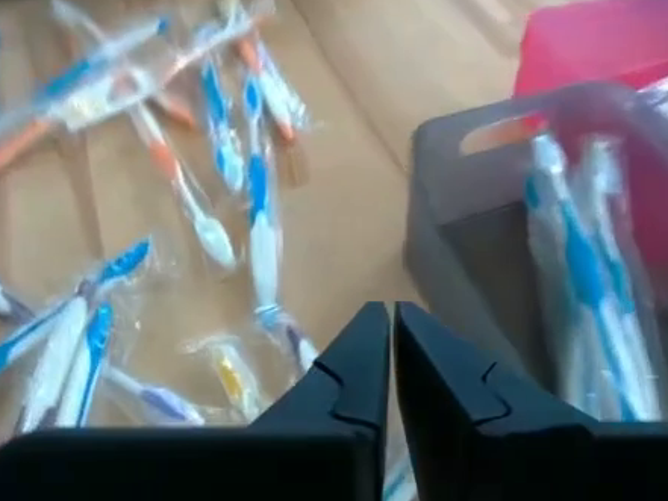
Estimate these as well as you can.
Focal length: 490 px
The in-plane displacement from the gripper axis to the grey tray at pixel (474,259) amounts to 58 millimetres to the right and 53 millimetres down.
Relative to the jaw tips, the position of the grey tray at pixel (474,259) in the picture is higher.
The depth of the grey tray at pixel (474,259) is 283 millimetres.
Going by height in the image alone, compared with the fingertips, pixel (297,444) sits lower.
